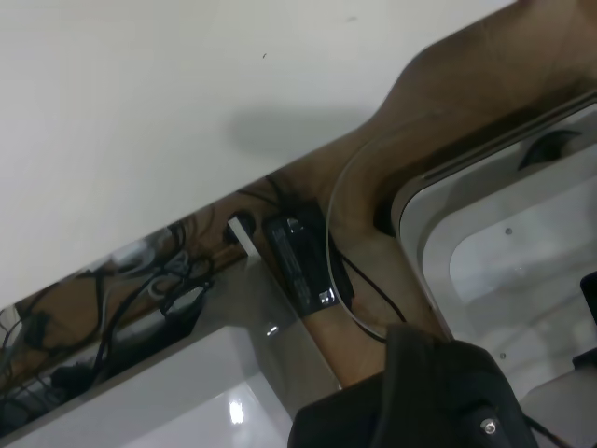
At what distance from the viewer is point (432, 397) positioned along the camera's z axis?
9.4cm

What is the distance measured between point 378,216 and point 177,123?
0.848 metres

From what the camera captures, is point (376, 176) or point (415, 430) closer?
point (415, 430)

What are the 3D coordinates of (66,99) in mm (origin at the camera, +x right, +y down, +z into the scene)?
(-153, -85, 370)

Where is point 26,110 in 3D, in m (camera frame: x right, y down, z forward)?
(-0.179, -0.078, 0.372)

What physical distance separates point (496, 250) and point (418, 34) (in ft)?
1.370

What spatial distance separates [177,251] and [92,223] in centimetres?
79.1

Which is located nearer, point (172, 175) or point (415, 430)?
point (415, 430)

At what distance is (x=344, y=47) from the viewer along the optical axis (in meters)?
0.364

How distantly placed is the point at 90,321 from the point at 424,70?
0.851 metres

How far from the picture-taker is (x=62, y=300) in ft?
3.926

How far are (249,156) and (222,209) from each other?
79.3 cm

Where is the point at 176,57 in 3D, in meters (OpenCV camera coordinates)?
(-0.081, -0.110, 0.365)

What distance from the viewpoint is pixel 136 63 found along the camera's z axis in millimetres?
365

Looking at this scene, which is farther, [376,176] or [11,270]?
[376,176]

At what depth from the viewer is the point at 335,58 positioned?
36.5cm

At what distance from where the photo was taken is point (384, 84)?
0.370 metres

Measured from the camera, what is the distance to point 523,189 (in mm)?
697

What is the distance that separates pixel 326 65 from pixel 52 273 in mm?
236

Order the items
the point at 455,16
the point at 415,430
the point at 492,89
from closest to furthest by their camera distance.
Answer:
the point at 415,430 → the point at 455,16 → the point at 492,89

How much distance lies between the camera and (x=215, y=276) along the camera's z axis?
119.3 centimetres

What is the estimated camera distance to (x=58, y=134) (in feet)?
1.233

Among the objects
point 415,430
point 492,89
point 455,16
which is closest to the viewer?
point 415,430
